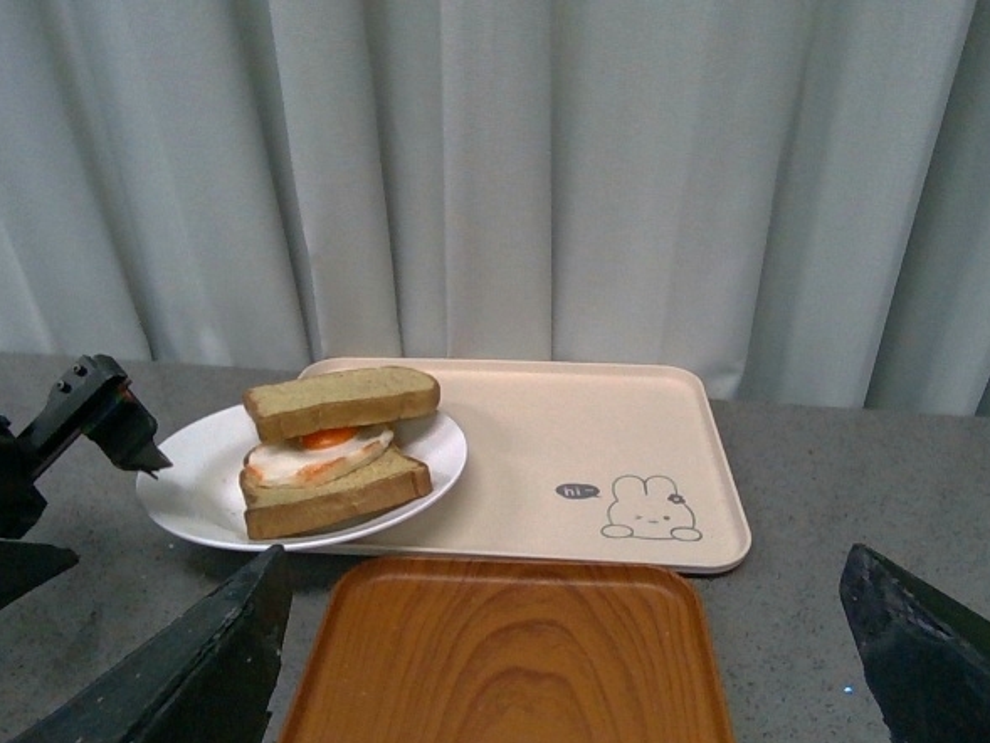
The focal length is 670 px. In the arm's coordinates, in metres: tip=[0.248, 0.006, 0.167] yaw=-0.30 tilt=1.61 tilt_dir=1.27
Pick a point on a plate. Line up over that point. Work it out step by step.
Plate: pixel (197, 491)
Going straight down, the gripper lands: below the picture
Gap right in the picture ≈ -0.233 m
Gap up in the picture ≈ 0.318 m
Picture right, in the arm's axes = (cos(yaw), sin(yaw)) = (cos(-0.30), sin(-0.30)) = (0.955, -0.296)
Picture up, in the arm's axes = (-sin(yaw), cos(yaw)) = (0.296, 0.955)
Move = gap right * picture right + gap up * picture up = -0.233 * (0.955, -0.296) + 0.318 * (0.296, 0.955) = (-0.128, 0.373) m
Goal = tip + move = (0.248, 0.006) + (-0.128, 0.373) = (0.120, 0.379) m
Distance to move = sqrt((-0.128)^2 + 0.373^2) = 0.394 m
Lined up before moving (within 0.02 m)? 0.394 >= 0.02, so no
